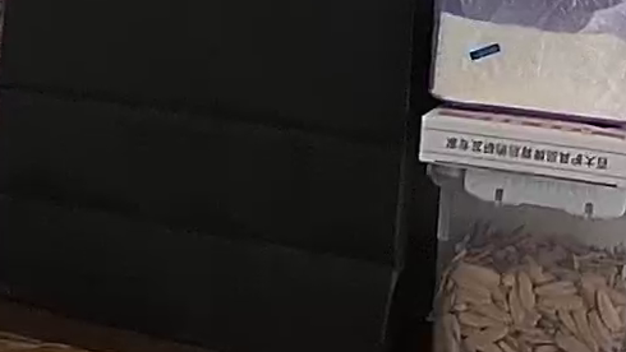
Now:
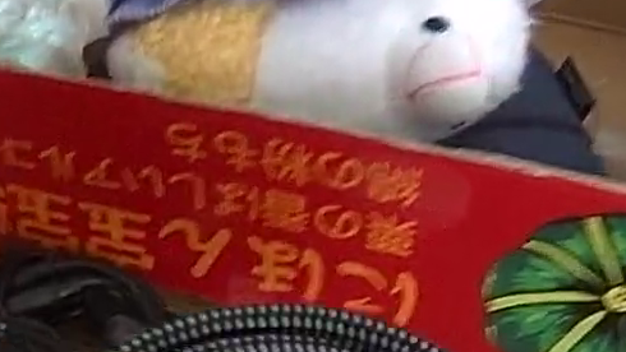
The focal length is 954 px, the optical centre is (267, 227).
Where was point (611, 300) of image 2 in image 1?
out of view
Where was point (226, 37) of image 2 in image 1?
out of view
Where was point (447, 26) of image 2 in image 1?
out of view
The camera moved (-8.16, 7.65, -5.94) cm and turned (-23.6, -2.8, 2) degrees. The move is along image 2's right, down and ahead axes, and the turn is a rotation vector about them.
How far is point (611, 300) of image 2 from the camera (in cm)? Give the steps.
Match in image 1: out of view, so can't triangulate
Depth ≈ 20.4 cm
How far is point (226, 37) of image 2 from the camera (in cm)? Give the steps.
Match in image 1: out of view, so can't triangulate
Depth ≈ 25.6 cm
